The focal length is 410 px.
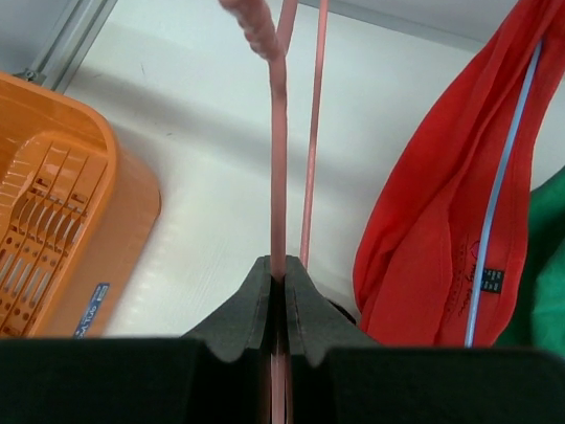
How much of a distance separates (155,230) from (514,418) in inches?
22.07

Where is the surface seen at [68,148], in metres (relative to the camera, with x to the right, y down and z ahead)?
(-0.304, -0.091, 0.576)

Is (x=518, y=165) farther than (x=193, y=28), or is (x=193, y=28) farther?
(x=193, y=28)

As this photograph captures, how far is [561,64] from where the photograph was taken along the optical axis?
21.4cm

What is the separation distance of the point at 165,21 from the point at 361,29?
29.9 cm

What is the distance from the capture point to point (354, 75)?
57.4cm

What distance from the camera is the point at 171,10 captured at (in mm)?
636

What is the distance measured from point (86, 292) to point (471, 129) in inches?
15.78

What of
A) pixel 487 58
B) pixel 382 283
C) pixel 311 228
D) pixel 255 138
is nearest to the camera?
pixel 487 58

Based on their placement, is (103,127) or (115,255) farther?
(115,255)

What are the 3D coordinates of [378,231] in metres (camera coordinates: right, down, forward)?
(0.092, 0.019, 0.393)

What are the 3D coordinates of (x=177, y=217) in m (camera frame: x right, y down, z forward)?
(-0.144, 0.007, 0.557)

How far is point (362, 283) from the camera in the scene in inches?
17.32

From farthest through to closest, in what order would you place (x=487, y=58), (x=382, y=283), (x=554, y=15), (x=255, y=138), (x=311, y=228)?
(x=255, y=138) → (x=311, y=228) → (x=382, y=283) → (x=487, y=58) → (x=554, y=15)

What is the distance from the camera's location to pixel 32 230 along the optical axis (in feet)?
1.832

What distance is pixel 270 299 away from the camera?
0.103 m

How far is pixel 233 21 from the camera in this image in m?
0.618

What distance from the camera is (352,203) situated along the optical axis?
1.746 feet

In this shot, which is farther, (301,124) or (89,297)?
(301,124)

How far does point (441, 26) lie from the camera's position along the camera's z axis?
569 millimetres

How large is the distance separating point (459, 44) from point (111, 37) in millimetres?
520

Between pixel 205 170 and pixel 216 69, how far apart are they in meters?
0.155

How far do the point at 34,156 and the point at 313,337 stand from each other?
628mm
